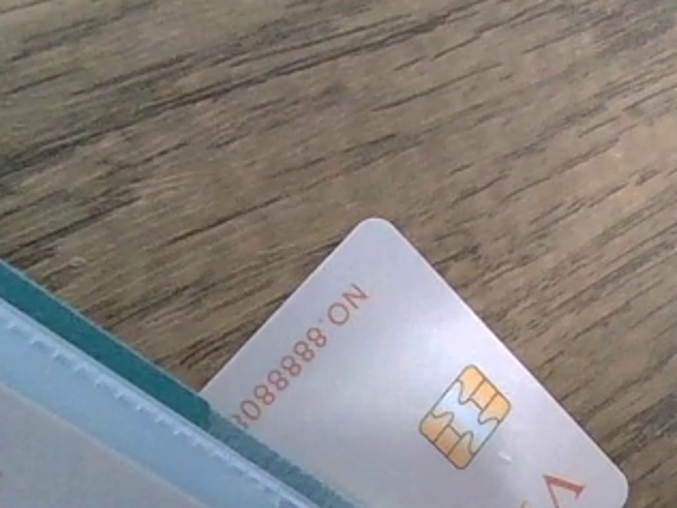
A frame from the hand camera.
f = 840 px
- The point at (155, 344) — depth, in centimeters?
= 10
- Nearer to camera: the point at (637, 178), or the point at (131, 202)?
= point at (131, 202)
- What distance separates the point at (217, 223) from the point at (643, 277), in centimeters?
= 6
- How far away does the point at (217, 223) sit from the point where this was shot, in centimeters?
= 10
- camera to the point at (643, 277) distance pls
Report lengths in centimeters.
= 12
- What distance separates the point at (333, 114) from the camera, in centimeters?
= 11
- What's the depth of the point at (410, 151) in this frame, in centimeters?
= 11
